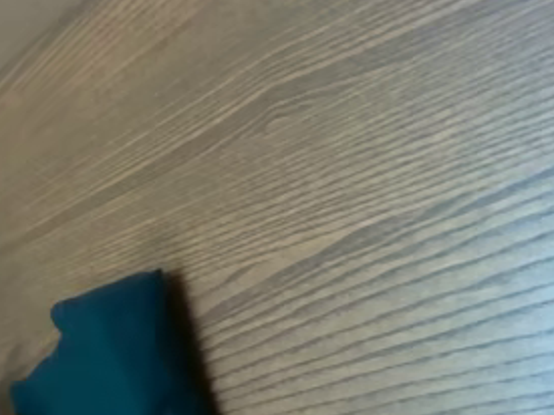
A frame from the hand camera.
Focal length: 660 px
Is the spot at pixel (224, 236) less than 0.31 meters away from where the picture was taken?
No
Give me the depth of the spot at pixel (85, 244). Tell me briefly.
0.503 meters or so.
How far away does the spot at pixel (444, 33) sit from the point where this was shot? Answer in a sentence.
Its depth is about 0.352 meters.
Estimate the camera's range to the spot at pixel (268, 146). Tell me briefly.
Depth: 0.409 meters.
So how far is the spot at pixel (444, 33) from the spot at pixel (540, 17)? Tell me briefly.
~0.046 meters
